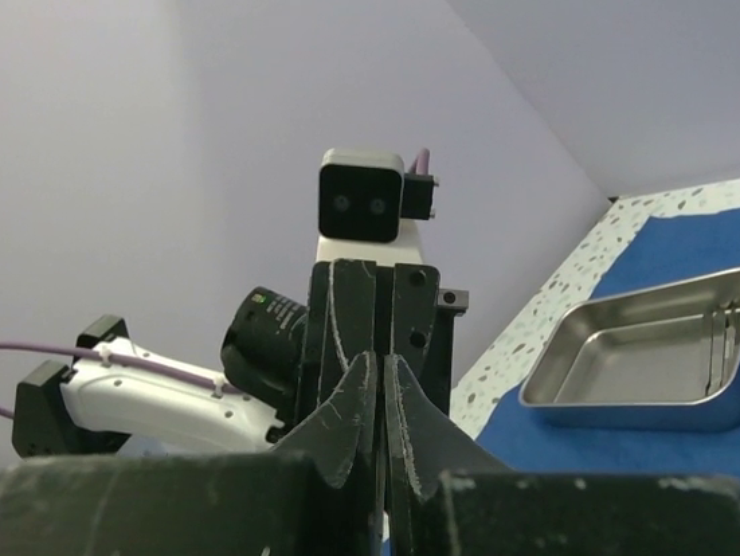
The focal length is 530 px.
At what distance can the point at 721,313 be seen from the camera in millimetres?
502

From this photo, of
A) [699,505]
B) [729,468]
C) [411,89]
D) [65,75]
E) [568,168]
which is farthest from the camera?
[568,168]

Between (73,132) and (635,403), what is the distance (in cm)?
78.3

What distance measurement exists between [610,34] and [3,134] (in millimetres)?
822

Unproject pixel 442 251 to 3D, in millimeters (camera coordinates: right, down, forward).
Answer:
(122, -43, 890)

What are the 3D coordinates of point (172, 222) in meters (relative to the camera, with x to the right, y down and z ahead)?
(-0.290, -0.081, 0.790)

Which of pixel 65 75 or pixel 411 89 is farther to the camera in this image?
pixel 411 89

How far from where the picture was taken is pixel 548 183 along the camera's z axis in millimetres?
934

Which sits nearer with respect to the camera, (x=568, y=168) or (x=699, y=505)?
(x=699, y=505)

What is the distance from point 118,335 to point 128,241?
1.223ft

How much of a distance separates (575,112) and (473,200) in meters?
0.212

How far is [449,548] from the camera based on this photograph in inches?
1.21

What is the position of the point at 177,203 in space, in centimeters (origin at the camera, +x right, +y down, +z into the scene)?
(-28.3, -10.9, 79.1)

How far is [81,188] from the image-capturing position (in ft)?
2.496

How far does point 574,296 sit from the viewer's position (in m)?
0.765

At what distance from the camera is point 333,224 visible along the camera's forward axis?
10.69 inches

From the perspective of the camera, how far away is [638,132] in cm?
77.8

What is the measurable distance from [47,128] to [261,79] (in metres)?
0.304

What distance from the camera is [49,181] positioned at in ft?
2.464

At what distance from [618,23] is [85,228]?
2.514 ft

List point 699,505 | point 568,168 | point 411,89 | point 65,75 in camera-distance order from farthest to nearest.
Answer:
point 568,168 → point 411,89 → point 65,75 → point 699,505

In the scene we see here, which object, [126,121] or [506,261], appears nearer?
[126,121]

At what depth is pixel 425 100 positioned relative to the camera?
87.7 centimetres
